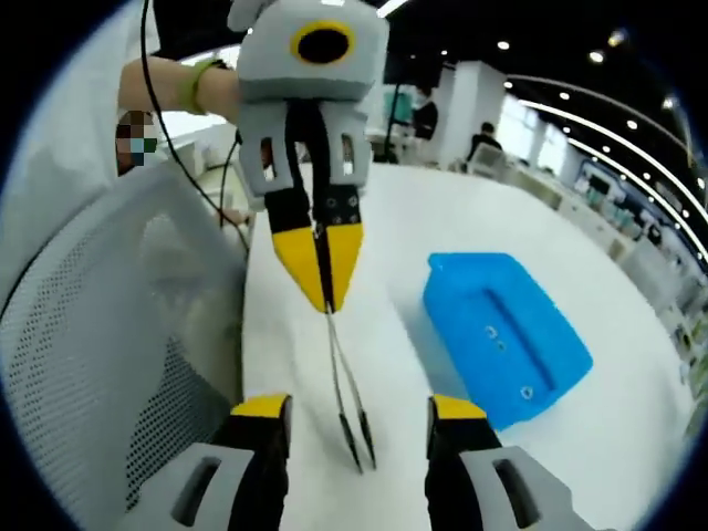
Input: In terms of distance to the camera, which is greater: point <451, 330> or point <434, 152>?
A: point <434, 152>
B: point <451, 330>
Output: A
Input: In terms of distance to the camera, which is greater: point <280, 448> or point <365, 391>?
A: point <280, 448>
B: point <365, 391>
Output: B
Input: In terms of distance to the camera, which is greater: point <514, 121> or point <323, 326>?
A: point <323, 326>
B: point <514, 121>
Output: B
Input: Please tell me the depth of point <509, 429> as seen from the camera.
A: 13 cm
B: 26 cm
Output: A
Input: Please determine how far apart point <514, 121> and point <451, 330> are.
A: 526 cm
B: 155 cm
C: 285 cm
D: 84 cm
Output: A
